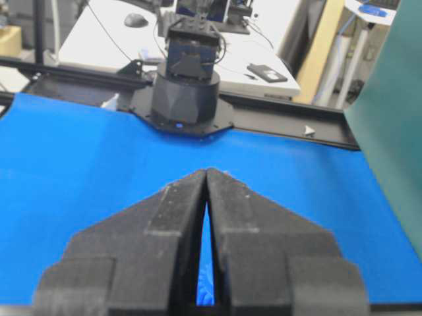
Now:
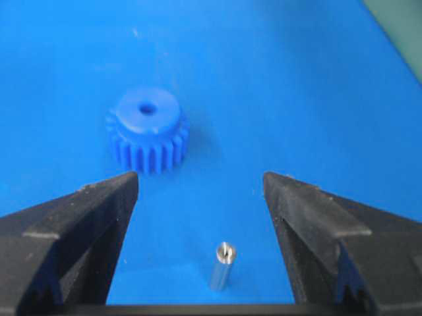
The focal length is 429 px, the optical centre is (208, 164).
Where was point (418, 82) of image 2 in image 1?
out of view
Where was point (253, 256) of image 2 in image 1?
out of view
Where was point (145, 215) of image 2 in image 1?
out of view
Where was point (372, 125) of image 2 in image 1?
out of view
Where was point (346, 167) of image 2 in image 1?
out of view
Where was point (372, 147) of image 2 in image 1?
out of view
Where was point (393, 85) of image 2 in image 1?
out of view
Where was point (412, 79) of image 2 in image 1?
out of view
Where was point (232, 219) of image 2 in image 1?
out of view
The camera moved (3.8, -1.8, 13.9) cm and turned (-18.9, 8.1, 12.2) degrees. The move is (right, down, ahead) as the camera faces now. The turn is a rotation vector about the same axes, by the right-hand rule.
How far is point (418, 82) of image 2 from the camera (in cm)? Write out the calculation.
Match in image 1: out of view, so can't triangulate
Estimated depth ~ 43.6 cm
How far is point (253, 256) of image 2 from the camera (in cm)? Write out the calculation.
Match in image 1: out of view, so can't triangulate
Estimated depth ~ 29.8 cm
